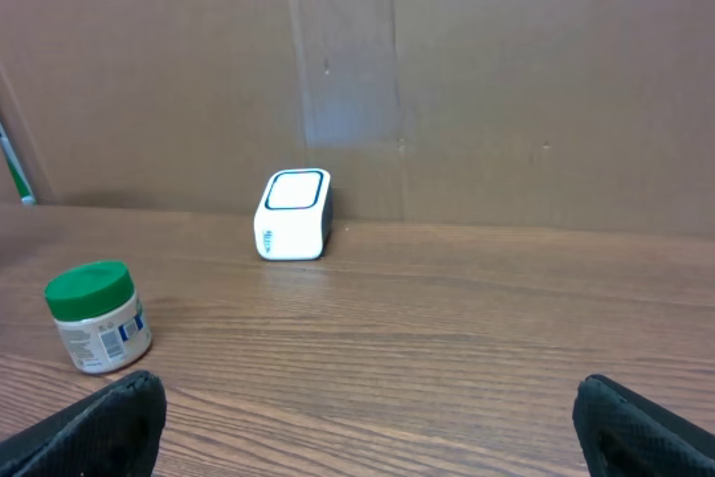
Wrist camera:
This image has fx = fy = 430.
**What side-to-side motion aligns the claw with the green cap at <92, 289>?**
24.4 centimetres left

**Given the gripper's current pointing direction, how far ahead of the fingertips is the green cap at <92, 289>?**
approximately 24.2 centimetres

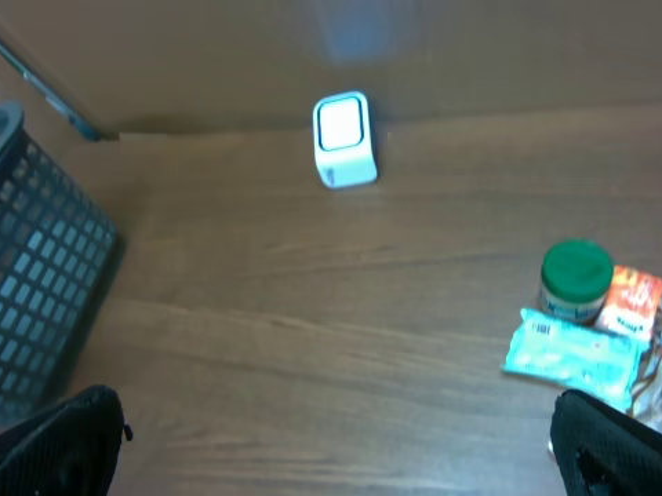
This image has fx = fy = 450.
**What side-to-side motion aligns the claw with the green-lidded jar at <578, 262>?**
24.0 centimetres right

**Given the gripper's current pointing direction, how far ahead of the fingertips is the green-lidded jar at <578, 262>?**
approximately 33.5 centimetres

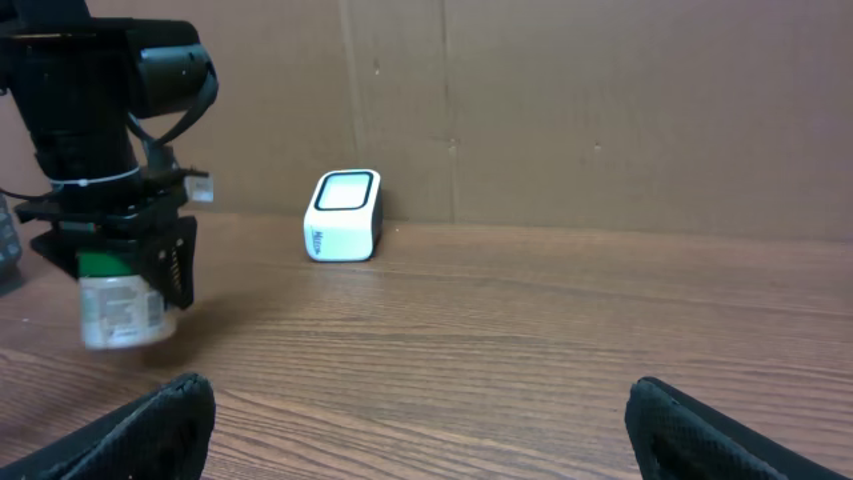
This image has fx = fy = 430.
**What side-to-side motion aligns the claw with the green ribbed cap at <99, 264>?**
24.5 centimetres left

**Given the gripper's current pointing direction, how far ahead of the fingertips is the green ribbed cap at <99, 264>?**
approximately 21.2 centimetres

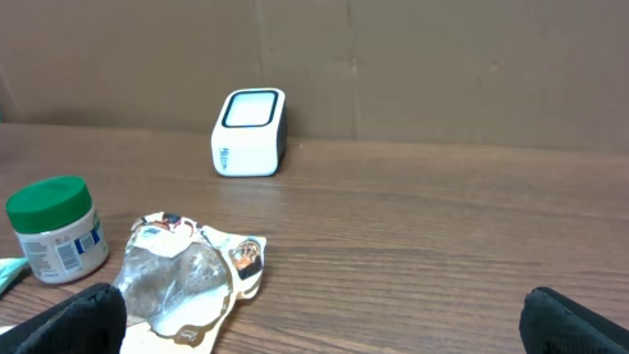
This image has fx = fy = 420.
**What side-to-side motion aligns the claw with the green cap at <51, 202>?**
24.8 centimetres left

**Given the gripper's current pointing direction, how far ahead of the fingertips is the green cap at <51, 202>?**
approximately 24.6 centimetres

